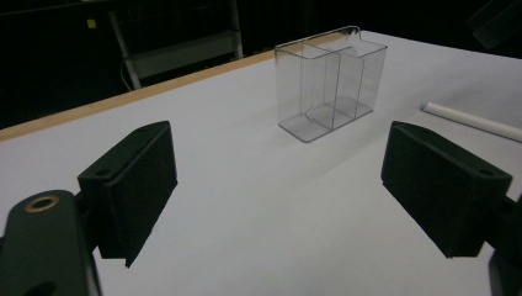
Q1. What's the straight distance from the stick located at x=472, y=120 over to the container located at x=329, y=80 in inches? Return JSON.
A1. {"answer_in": 7}

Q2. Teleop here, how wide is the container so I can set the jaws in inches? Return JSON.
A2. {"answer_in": 5}

